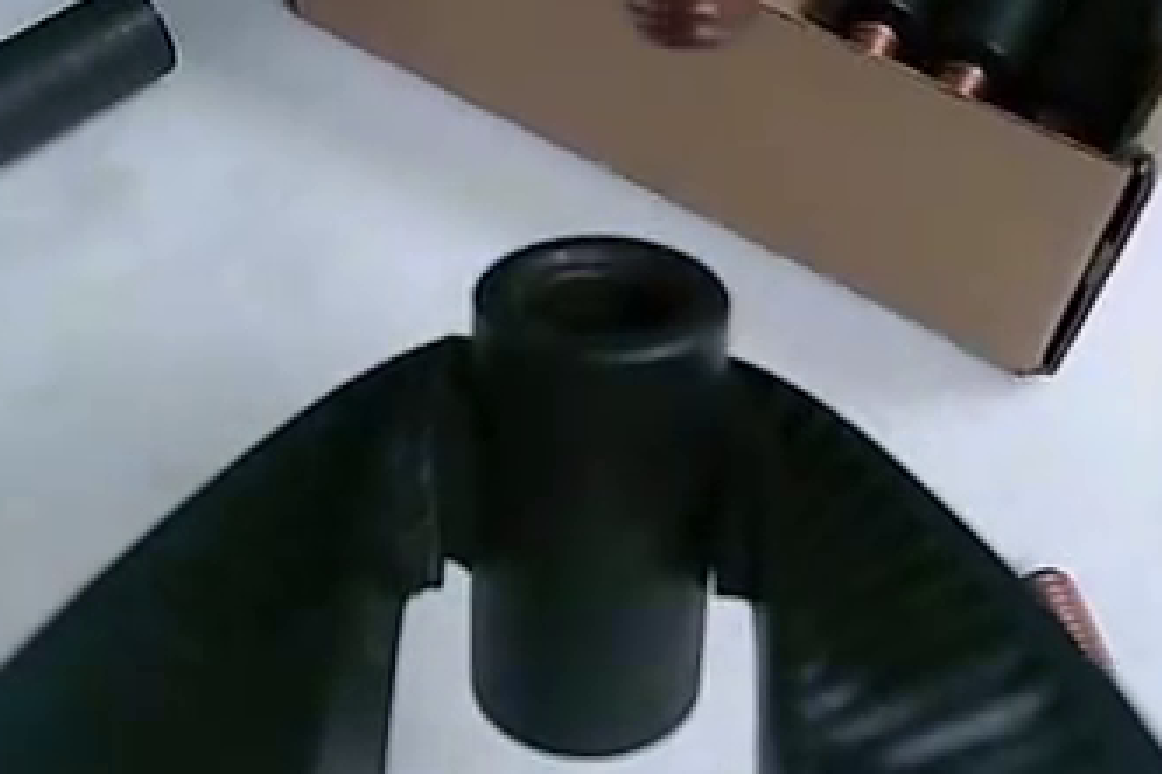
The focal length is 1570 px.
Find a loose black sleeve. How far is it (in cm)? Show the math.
Pixel: (61, 64)
Edge pixels: (36, 21), (86, 118)
Span in pixels = sqrt((86 - 36)^2 + (118 - 21)^2) = 109 px
Physical span ≈ 1.8 cm
Distance from the camera = focal length * physical span / span in pixels = 1570 * 1.8 / 109 = 25.9 cm
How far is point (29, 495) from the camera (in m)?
0.222
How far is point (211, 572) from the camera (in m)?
0.102
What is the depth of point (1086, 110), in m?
0.273
